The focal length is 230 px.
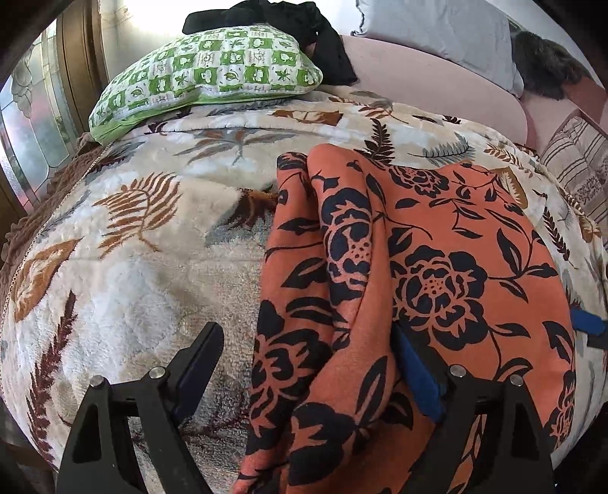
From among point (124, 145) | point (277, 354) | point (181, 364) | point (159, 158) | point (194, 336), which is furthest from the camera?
point (124, 145)

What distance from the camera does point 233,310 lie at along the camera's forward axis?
144 mm

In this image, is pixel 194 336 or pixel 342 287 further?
pixel 194 336

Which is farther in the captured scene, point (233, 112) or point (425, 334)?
point (233, 112)

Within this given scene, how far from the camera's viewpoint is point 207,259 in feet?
0.55

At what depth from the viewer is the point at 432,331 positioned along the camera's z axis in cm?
10.0

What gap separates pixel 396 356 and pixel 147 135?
52.4 centimetres

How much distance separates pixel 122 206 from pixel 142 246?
4.56 inches

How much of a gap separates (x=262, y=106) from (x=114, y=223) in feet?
1.19

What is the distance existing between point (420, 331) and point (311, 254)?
7.2 centimetres

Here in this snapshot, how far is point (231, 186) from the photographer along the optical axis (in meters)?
0.23

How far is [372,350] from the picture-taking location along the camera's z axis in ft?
0.29

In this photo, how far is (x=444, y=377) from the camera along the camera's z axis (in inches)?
2.50

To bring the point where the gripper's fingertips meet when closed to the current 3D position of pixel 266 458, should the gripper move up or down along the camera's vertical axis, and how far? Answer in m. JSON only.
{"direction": "down", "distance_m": 0.046}

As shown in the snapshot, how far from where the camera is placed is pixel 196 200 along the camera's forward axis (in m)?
0.21

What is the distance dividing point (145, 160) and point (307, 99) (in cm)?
36.3

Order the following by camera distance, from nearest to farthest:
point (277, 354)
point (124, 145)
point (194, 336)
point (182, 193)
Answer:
point (277, 354)
point (194, 336)
point (182, 193)
point (124, 145)

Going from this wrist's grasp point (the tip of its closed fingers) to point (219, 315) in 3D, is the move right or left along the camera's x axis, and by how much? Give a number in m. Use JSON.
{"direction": "left", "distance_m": 0.054}

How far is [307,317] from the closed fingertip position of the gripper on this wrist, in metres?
0.02

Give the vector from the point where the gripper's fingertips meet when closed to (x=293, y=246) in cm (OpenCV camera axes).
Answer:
(-0.5, -4.3, 0.1)

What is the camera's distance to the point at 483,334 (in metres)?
0.09

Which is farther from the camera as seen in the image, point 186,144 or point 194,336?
point 186,144

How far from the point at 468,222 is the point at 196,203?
239 mm

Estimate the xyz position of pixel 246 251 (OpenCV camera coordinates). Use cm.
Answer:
(-4.4, -0.8, 17.6)

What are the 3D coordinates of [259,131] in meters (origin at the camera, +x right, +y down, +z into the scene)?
(-0.069, -0.204, 0.321)

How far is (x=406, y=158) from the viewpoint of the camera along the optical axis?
0.30m

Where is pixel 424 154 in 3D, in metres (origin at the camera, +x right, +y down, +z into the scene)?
(0.198, -0.175, 0.315)
